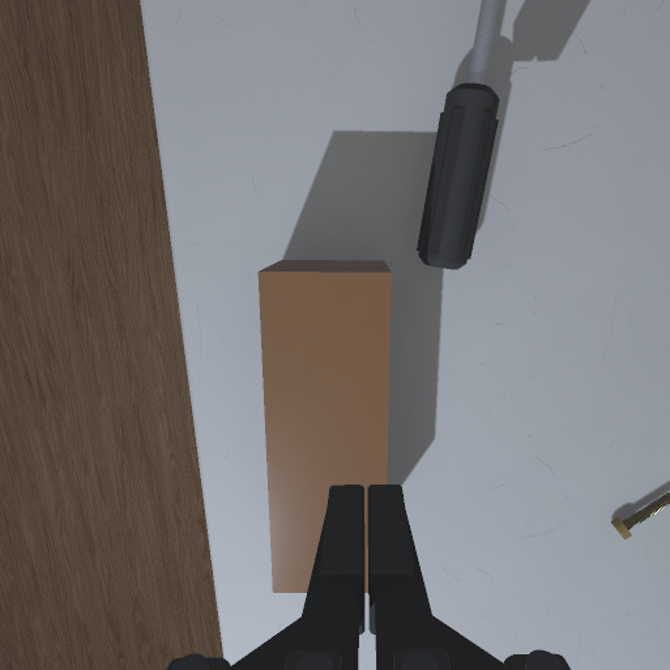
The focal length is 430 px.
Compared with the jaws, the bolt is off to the right.
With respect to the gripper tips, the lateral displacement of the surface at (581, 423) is 4.1 inches to the right.
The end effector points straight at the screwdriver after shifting 1.5 inches to the right and 3.6 inches up.
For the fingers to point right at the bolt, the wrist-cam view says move down.
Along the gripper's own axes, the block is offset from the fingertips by 0.6 inches to the left, 0.0 inches up and 2.5 inches forward.
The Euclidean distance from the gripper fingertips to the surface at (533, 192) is 5.9 inches.
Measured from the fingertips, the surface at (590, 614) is 8.7 inches away.
